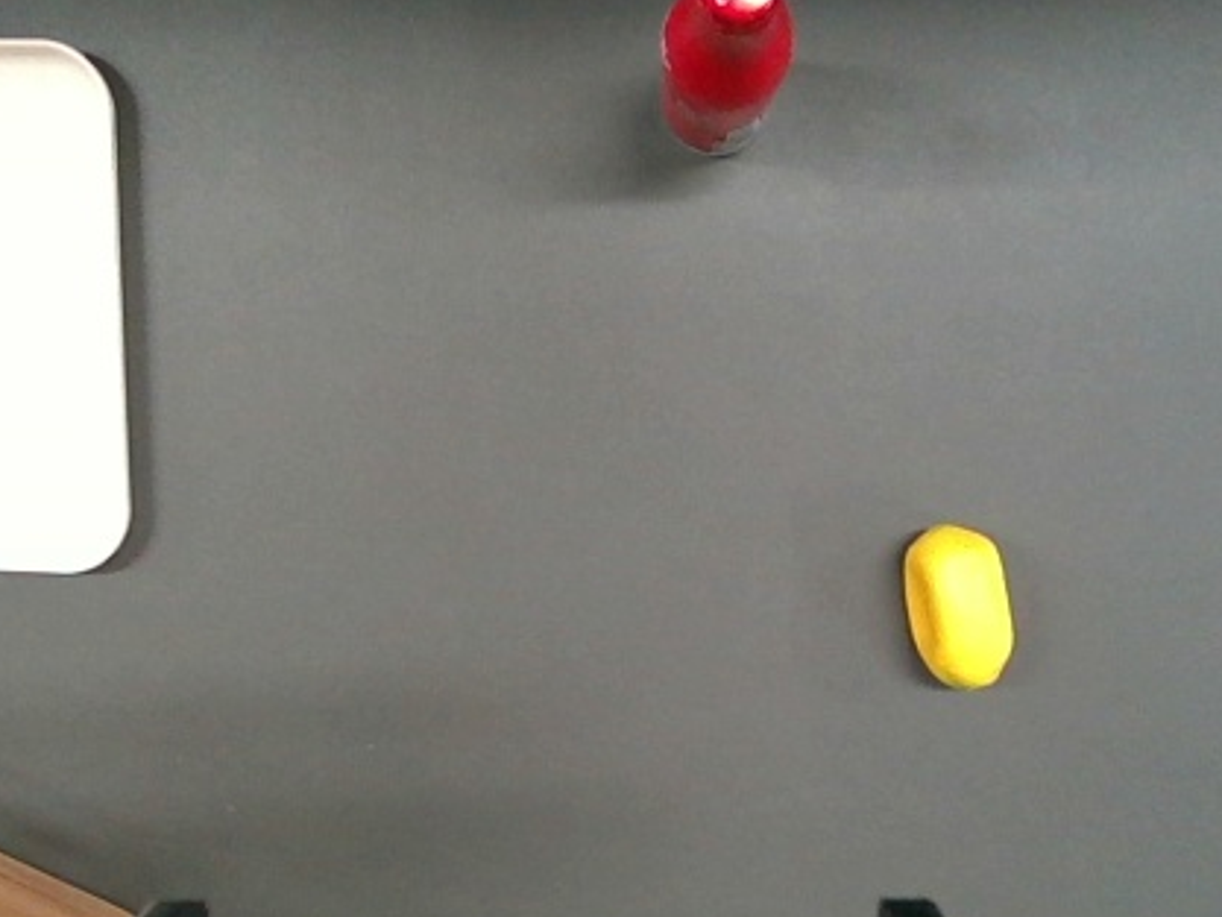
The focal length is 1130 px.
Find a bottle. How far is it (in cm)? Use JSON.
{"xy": [728, 36], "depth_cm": 39.5}
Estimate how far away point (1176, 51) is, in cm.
53.8
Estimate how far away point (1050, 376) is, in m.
0.559
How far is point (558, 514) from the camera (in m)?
0.575
